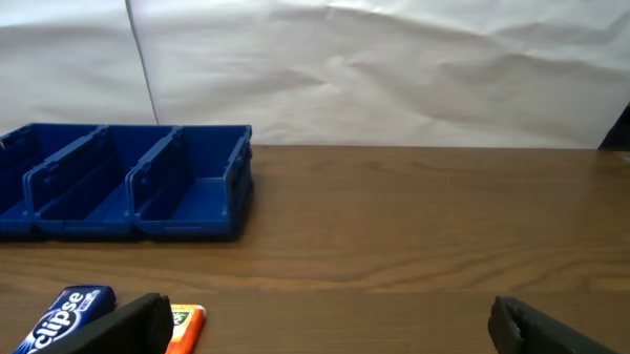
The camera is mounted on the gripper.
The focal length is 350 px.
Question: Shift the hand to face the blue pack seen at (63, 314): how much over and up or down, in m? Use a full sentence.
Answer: Move the gripper 0.211 m to the left and 0.134 m down.

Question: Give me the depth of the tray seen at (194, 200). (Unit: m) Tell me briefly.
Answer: Looks like 0.447 m.

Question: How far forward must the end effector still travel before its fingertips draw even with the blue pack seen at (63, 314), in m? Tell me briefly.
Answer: Something like 0.110 m.

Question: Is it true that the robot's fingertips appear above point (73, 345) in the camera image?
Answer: Yes.

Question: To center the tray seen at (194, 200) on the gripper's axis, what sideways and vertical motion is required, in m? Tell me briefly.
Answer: You'd move 0.188 m to the left and 0.147 m down.

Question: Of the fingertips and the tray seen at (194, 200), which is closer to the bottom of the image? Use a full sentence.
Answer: The fingertips are closer to the bottom edge than the tray seen at (194, 200).

